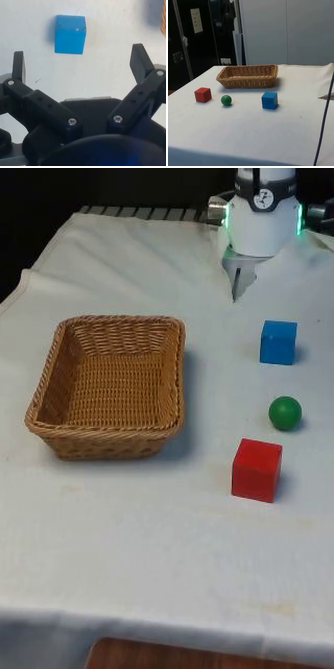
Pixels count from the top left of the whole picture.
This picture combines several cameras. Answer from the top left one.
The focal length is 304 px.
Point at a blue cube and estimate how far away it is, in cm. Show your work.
Position in the image: (69, 34)
Opposite edges: (70, 15), (70, 54)
Span in the image = 54 - 15 = 39 px
Physical span ≈ 6.7 cm
Distance from the camera = focal length * physical span / span in the image = 304 * 6.7 / 39 = 52.2 cm
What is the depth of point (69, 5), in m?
0.530
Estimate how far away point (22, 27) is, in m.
0.563
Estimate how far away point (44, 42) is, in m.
0.582
